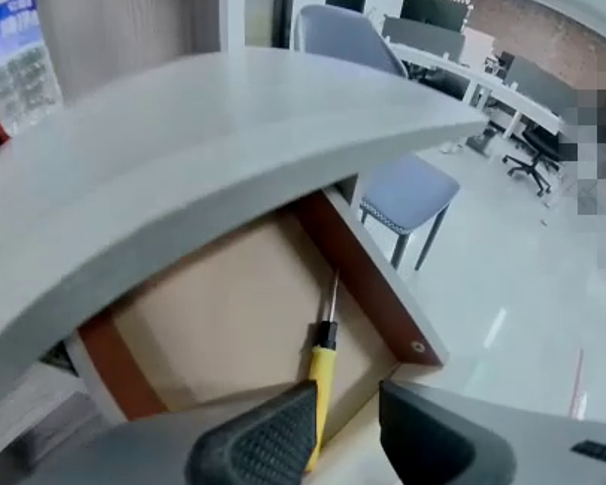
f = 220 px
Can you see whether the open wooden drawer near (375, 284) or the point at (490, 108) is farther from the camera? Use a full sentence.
Between the point at (490, 108) and the open wooden drawer near (375, 284), the one that lies farther from the camera is the point at (490, 108).

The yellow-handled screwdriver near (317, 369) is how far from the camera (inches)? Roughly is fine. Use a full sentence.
From the viewpoint of this photo, the yellow-handled screwdriver near (317, 369) is 6 in away.

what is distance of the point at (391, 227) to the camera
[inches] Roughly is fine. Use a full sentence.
The point at (391, 227) appears at a camera distance of 21 in.

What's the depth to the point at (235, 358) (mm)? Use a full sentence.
The estimated depth of the point at (235, 358) from the camera is 157 mm.

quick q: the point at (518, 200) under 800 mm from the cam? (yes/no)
no

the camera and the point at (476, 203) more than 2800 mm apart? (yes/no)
no

